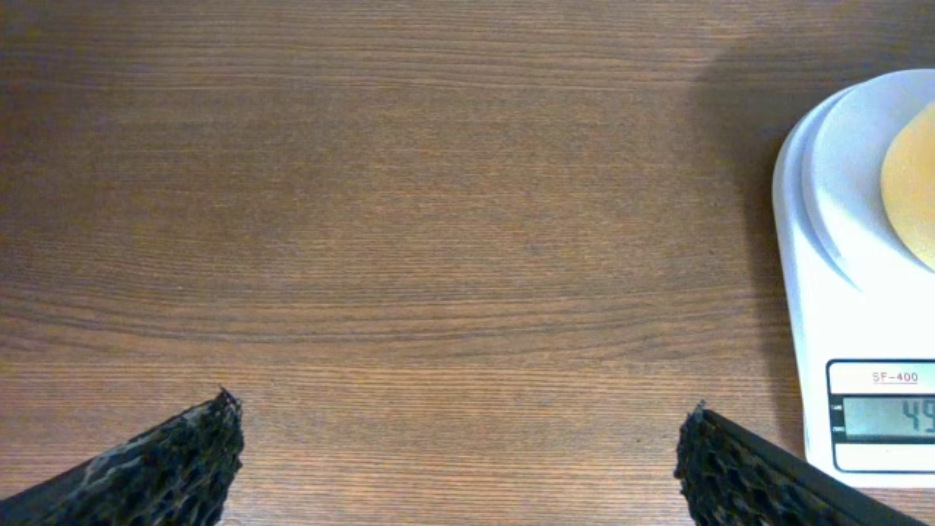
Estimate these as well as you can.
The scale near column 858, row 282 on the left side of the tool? no
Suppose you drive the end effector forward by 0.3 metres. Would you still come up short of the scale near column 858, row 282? no
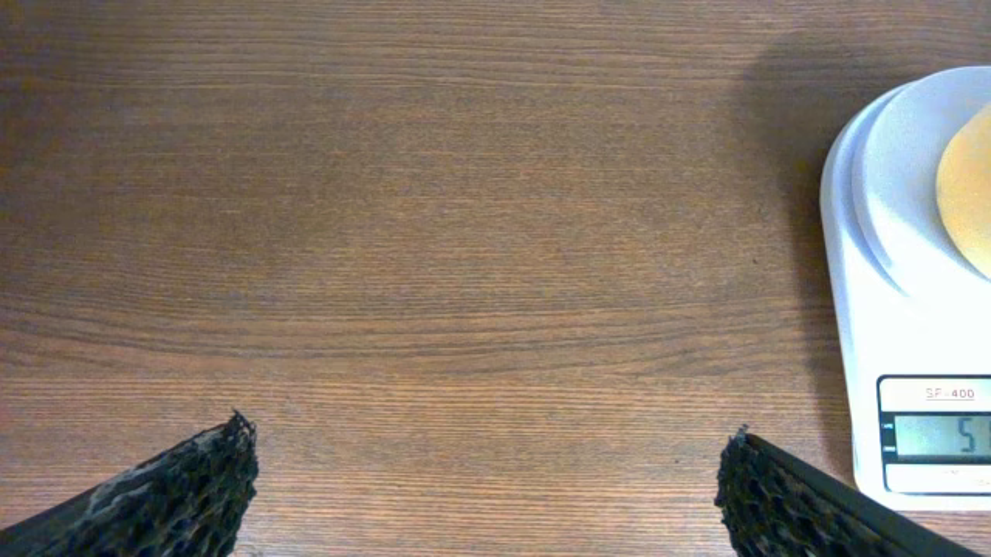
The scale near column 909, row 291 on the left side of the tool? no
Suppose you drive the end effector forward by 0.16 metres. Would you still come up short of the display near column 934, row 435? no
